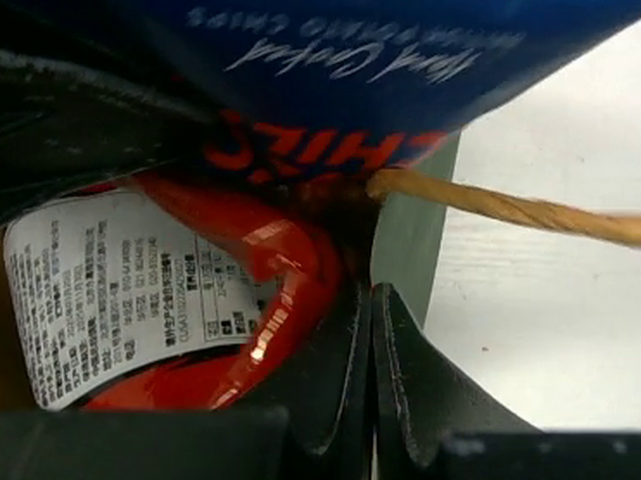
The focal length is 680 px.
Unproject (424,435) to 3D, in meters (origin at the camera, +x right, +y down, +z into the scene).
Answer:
(0.011, 0.021, 0.074)

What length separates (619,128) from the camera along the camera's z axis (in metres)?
0.401

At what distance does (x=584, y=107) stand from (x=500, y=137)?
5.7 cm

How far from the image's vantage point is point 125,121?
0.101m

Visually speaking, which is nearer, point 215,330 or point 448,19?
point 448,19

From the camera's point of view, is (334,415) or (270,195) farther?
(270,195)

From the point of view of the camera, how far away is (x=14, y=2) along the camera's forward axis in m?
0.088

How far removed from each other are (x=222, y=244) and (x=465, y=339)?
11.26 inches

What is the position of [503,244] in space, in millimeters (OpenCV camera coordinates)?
(109, 3, 397)

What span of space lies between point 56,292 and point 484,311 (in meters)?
0.286

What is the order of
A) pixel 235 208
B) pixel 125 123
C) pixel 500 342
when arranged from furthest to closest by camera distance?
1. pixel 500 342
2. pixel 235 208
3. pixel 125 123

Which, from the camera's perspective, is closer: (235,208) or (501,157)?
(235,208)

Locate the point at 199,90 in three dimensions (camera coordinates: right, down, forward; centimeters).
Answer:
(-1.8, -2.3, 10.4)

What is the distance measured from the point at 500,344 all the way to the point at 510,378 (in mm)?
20

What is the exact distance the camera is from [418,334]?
11.5 centimetres

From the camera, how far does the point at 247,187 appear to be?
5.12 inches

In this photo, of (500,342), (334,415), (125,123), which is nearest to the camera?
(334,415)

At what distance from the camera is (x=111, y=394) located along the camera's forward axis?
140mm

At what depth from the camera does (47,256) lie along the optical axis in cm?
15.6

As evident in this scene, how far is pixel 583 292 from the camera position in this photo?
39.0 cm

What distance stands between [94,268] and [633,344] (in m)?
0.333

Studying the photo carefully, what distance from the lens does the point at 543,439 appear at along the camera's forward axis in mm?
34
